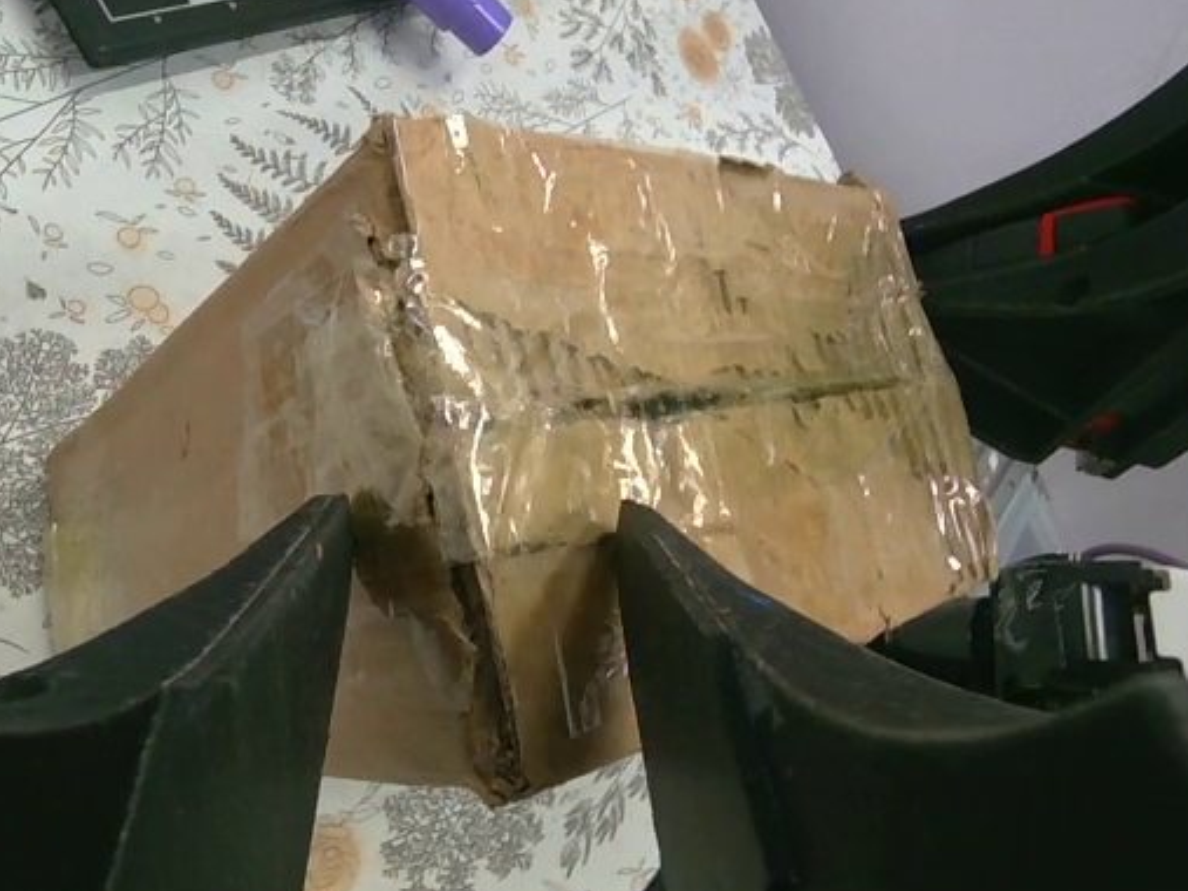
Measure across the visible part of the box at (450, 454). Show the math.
Physical size ≈ 23.0 cm
Opposite edges: (110, 400), (991, 541)
Size in pixels = √((991 − 110)² + (541 − 400)²) = 892 px
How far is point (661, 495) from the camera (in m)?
0.156
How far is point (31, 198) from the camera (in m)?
0.322
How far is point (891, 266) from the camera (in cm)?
24.1
